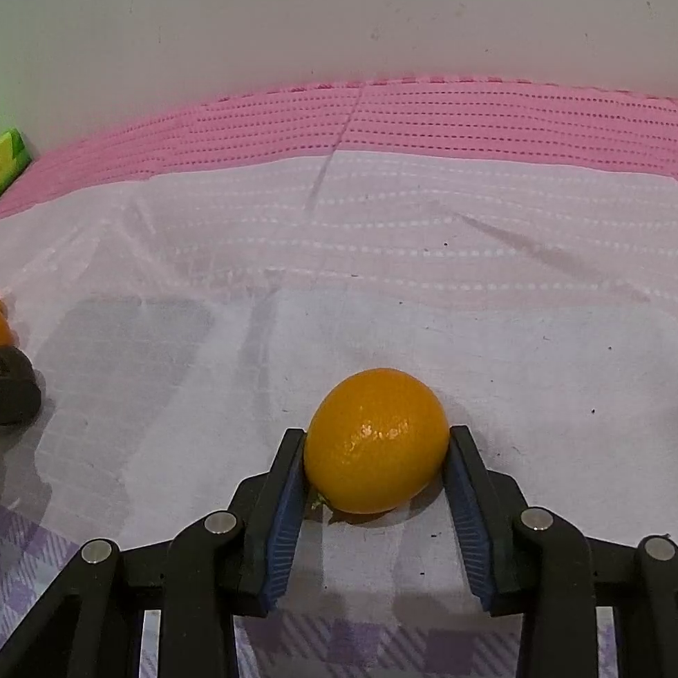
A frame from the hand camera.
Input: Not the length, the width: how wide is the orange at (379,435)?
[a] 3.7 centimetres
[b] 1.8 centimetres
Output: a
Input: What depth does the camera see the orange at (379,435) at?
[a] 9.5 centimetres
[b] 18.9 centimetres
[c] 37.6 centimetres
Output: a
